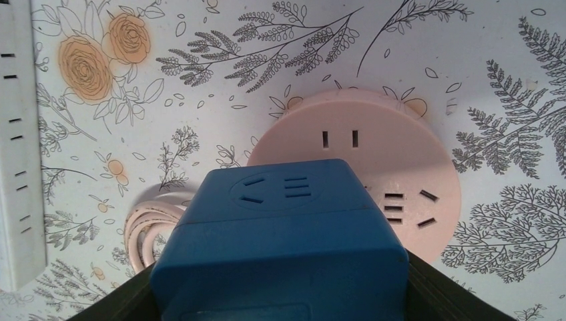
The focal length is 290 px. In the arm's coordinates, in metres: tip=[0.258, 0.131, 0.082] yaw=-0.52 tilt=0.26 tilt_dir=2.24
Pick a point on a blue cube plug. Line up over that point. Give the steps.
Blue cube plug: pixel (284, 251)
Going straight down, the gripper lands at: (323, 178)
Gap right in the picture ~ 0.005 m, after correcting for the viewing angle (in raw pixels, the point is left of the landing spot)
Gap up in the picture ~ 0.022 m, after correcting for the viewing angle (in raw pixels, the point is below the landing spot)
Picture right, in the arm's axes = (cos(yaw), sin(yaw)) = (cos(-0.52), sin(-0.52)) = (0.868, -0.497)
Picture up, in the arm's axes = (-sin(yaw), cos(yaw)) = (0.497, 0.868)
Move = gap right * picture right + gap up * picture up = 0.005 * (0.868, -0.497) + 0.022 * (0.497, 0.868) = (0.015, 0.017) m
Target = tip + move = (0.258, 0.131) + (0.015, 0.017) = (0.273, 0.148) m
Length of the move = sqrt(0.015**2 + 0.017**2) = 0.023 m
Lined up to begin with (within 0.02 m)? 0.023 >= 0.02, so no
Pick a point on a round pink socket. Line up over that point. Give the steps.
Round pink socket: pixel (352, 125)
Going straight down, the gripper lands at: (323, 178)
Gap right in the picture ~ 0.015 m
Gap up in the picture ~ 0.038 m
Picture right, in the arm's axes = (cos(yaw), sin(yaw)) = (cos(-0.52), sin(-0.52)) = (0.868, -0.497)
Picture up, in the arm's axes = (-sin(yaw), cos(yaw)) = (0.497, 0.868)
Move = gap right * picture right + gap up * picture up = 0.015 * (0.868, -0.497) + 0.038 * (0.497, 0.868) = (0.032, 0.026) m
Target = tip + move = (0.258, 0.131) + (0.032, 0.026) = (0.290, 0.157) m
Length of the move = sqrt(0.032**2 + 0.026**2) = 0.041 m
Lined up to begin with (within 0.02 m)? 0.041 >= 0.02, so no
